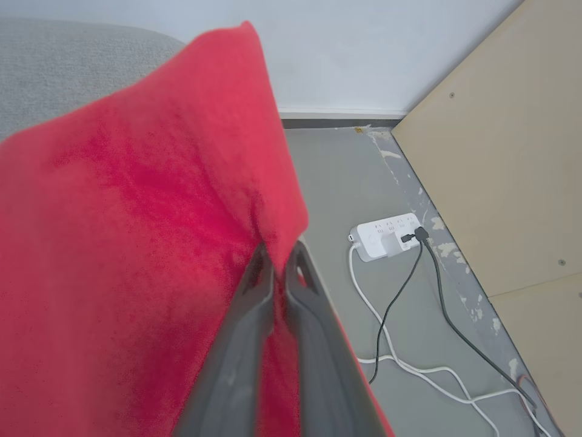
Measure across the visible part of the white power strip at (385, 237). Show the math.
Physical span ≈ 8.1 cm
Edge pixels: (381, 220), (390, 256)
Span in the image = sqrt((390 - 381)^2 + (256 - 220)^2) = 37 px
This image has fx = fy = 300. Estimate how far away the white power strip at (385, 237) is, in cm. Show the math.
Distance = focal length * physical span / span in the image = 300 * 8.1 / 37 = 65.7 cm
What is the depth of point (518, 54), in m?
0.55
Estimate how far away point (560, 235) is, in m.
0.55
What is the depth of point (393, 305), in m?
0.61
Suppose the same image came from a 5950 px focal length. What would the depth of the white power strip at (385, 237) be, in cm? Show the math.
Distance = focal length * physical span / span in the image = 5950 * 8.1 / 37 = 1302.6 cm
